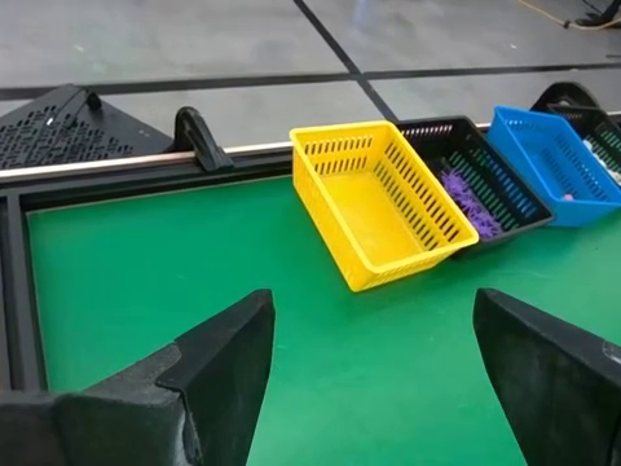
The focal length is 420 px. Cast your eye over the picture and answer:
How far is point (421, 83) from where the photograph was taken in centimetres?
214.4

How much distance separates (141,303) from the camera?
0.29 metres

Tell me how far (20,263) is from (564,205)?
0.46 metres

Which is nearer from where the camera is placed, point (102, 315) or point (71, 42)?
point (102, 315)

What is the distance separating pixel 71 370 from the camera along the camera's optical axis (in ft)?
0.83

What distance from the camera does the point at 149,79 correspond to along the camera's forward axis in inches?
64.67

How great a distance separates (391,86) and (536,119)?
167.6 cm

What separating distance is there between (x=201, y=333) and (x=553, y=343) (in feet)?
0.21

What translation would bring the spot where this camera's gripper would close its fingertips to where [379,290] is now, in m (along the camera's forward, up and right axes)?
(0.236, -0.028, 0.041)

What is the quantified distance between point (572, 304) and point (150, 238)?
1.272 feet

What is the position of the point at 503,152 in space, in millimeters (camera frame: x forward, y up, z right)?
(453, 90, 215)

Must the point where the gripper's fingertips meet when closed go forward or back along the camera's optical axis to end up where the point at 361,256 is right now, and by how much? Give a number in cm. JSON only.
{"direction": "forward", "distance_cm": 18.4}

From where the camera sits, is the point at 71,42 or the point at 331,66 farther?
the point at 331,66

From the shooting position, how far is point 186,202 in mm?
350

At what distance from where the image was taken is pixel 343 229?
0.997ft

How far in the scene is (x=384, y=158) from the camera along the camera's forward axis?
400 millimetres

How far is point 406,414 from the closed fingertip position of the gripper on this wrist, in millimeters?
213

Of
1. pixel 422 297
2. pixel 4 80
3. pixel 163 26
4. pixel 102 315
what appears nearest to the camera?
pixel 102 315

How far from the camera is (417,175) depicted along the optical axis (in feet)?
1.21

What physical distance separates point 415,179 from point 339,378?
7.28 inches

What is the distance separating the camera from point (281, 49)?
2.02 metres

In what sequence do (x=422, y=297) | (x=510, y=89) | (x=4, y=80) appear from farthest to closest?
1. (x=510, y=89)
2. (x=4, y=80)
3. (x=422, y=297)

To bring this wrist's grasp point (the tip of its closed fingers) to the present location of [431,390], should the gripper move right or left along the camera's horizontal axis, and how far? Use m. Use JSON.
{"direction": "right", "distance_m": 0.072}

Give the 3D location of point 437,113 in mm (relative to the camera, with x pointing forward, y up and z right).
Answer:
(2007, 582, 622)

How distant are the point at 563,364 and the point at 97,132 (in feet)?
2.43

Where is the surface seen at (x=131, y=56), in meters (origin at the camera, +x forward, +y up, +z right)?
(1.711, 0.705, -0.712)
